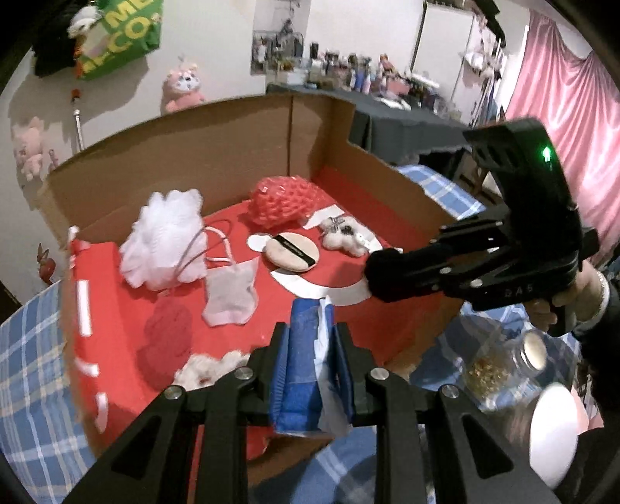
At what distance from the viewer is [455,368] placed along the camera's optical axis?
0.608 feet

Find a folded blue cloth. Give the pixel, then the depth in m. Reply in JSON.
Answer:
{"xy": [300, 372], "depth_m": 0.101}

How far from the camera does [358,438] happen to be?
140mm

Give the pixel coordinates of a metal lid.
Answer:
(534, 351)

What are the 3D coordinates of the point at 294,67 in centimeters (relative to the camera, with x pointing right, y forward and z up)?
(-8.2, 87.3, 101.0)

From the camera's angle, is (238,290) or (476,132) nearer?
(476,132)

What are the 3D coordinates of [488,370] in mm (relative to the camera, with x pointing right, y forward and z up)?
(168, 164, -96)

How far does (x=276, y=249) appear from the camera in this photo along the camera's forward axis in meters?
0.234

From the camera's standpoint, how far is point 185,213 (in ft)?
0.597

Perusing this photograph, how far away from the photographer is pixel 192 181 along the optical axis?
0.227m

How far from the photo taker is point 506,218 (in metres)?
0.145

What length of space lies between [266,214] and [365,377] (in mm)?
204

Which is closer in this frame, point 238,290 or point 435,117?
point 238,290

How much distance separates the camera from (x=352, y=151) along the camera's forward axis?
0.943 ft

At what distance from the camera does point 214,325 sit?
0.604 feet

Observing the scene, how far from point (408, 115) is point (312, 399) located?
1074 mm

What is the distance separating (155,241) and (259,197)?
120 mm

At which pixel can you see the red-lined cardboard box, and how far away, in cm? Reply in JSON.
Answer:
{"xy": [217, 147], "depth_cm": 21.9}

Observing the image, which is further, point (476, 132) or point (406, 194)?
point (406, 194)

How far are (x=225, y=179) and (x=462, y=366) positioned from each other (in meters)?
0.329
